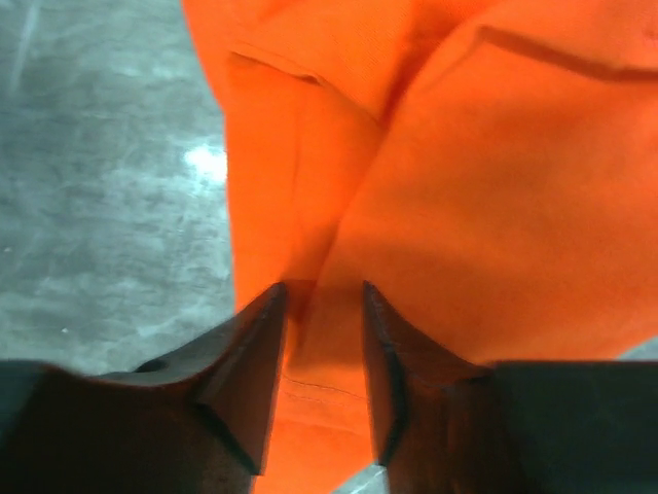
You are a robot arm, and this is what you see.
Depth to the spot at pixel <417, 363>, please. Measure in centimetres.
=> Approx. 8 cm
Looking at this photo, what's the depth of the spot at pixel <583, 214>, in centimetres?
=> Approx. 13 cm
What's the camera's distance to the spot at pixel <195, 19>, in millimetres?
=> Approx. 123 mm
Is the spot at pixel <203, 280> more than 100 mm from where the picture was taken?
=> Yes
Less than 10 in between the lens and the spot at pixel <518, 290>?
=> Yes
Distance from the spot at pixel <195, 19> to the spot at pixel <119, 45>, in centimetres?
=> Approx. 4 cm
